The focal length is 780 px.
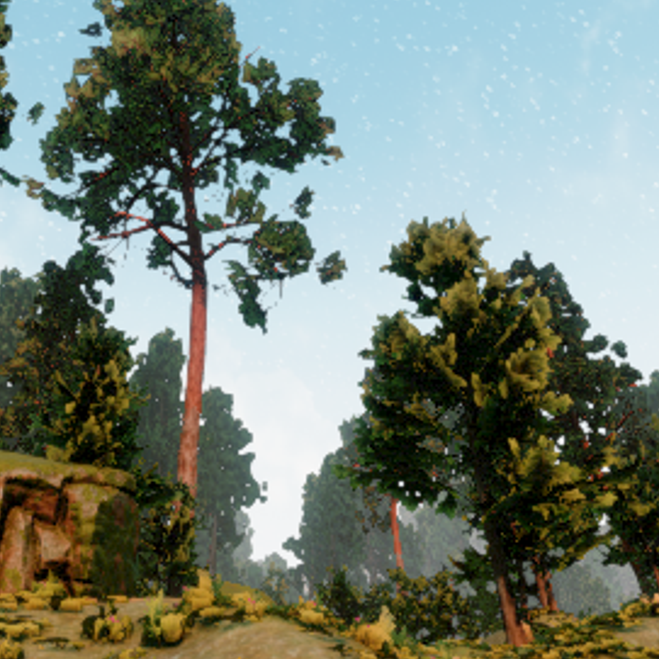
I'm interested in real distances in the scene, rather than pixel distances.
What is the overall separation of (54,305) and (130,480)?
47571 millimetres

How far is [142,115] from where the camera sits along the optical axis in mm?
53357

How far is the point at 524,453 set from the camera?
31792mm

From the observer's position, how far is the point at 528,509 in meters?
17.7

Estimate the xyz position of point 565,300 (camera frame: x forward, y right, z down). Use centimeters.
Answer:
(5926, 1624, -234)

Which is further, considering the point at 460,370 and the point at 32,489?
the point at 460,370

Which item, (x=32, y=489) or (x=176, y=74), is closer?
(x=32, y=489)

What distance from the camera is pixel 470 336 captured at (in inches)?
761

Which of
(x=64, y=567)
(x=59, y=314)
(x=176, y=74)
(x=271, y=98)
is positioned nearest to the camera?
(x=64, y=567)

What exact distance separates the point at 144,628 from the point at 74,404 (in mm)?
6417

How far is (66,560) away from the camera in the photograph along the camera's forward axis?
12671mm

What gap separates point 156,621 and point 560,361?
50307 mm

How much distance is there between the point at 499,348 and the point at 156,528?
25.5 meters

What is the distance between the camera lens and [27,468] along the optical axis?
41.7 feet

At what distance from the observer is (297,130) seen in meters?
56.7

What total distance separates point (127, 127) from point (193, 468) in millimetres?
24078

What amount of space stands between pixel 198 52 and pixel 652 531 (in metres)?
45.4

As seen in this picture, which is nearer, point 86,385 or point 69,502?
point 69,502

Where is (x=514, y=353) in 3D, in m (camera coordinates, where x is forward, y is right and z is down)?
(18.26, 3.91, 0.46)

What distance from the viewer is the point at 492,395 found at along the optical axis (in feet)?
61.4

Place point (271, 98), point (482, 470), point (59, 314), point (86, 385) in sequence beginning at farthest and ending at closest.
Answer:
point (59, 314) > point (271, 98) > point (482, 470) > point (86, 385)

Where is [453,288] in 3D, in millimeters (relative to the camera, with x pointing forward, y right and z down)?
(19624, 2839, -1073)

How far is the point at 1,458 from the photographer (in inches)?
517
